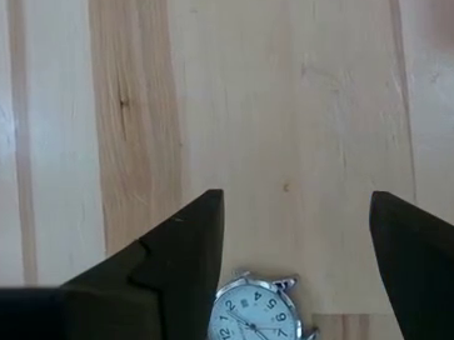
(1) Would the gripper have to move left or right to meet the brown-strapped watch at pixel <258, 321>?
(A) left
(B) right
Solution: A
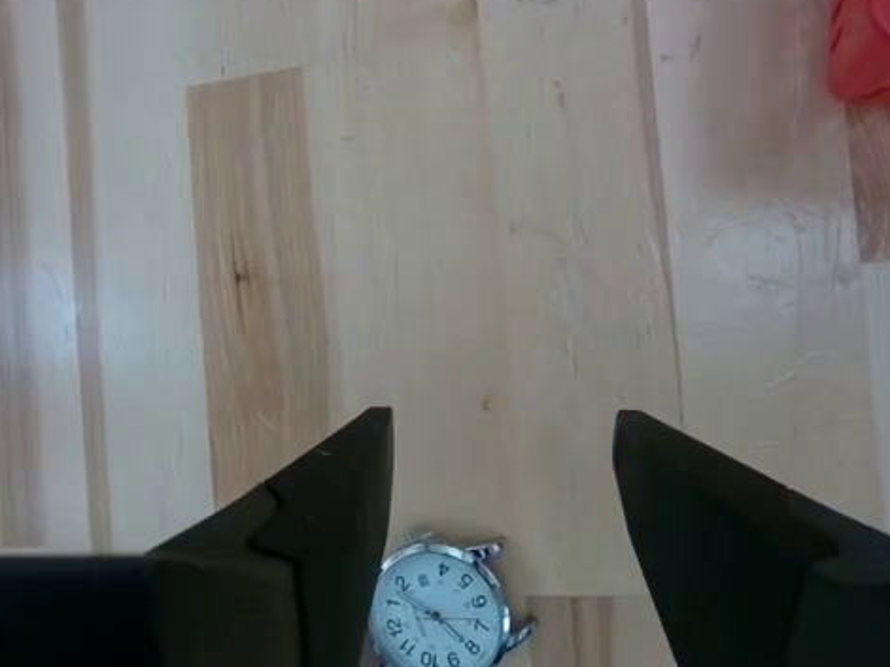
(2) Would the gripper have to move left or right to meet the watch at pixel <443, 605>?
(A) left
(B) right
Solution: A
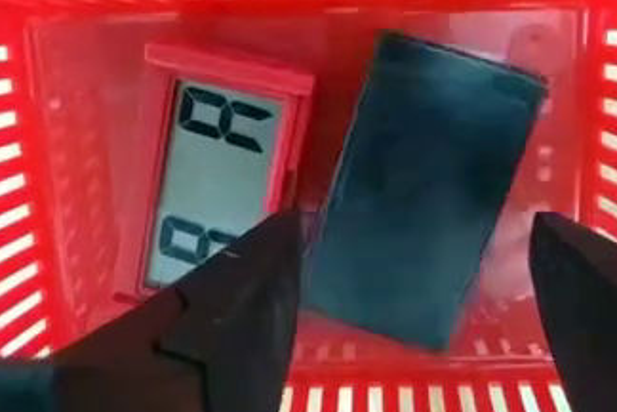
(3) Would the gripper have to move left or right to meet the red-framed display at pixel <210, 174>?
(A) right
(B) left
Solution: B
